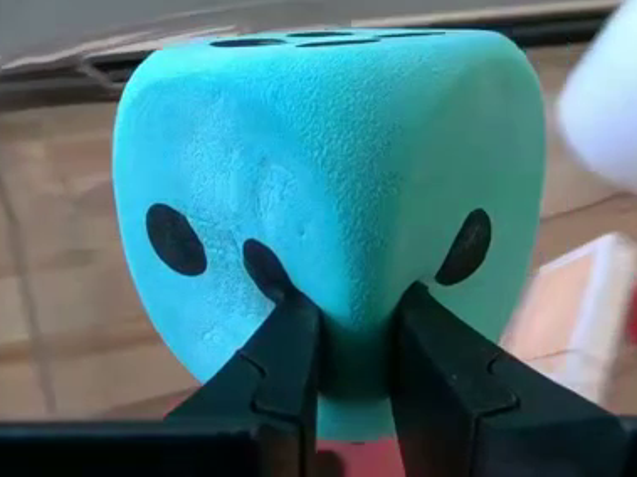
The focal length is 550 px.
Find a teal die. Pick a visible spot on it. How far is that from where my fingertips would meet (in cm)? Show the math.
Where the fingertips would meet: pixel (352, 305), depth ≈ 11.0 cm
Teal die: pixel (333, 145), depth ≈ 8.1 cm
Ahead = object depth − fingertip depth = 8.1 − 11.0 = -2.9 cm
Right of the fingertips ≈ -0.5 cm
Down from the fingertips ≈ -2.9 cm
Total distance = √(ahead² + right² + down²) = √((-2.9)² + (-0.5)² + (-2.9)²) = 4.1 cm
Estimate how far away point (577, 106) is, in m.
0.372
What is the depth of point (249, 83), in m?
0.086
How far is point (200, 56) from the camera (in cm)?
9.4
